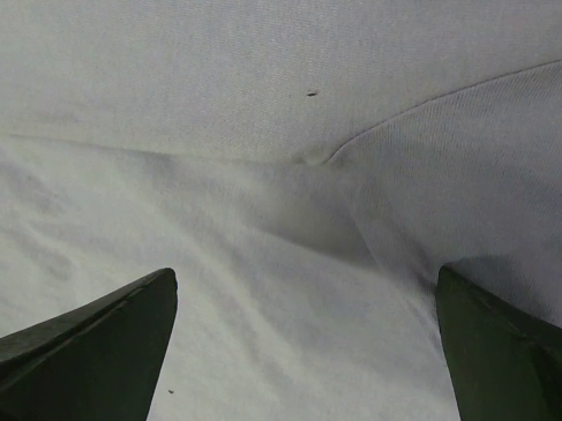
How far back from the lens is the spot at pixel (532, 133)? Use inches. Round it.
Close to 4 in.
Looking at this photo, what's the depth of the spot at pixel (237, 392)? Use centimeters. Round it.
I'd say 23 cm.
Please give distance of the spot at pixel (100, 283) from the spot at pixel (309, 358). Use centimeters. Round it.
Just about 12 cm.
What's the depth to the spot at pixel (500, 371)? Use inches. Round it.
I'd say 4 in.
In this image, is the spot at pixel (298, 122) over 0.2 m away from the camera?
nope
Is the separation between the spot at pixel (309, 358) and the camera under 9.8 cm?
nope
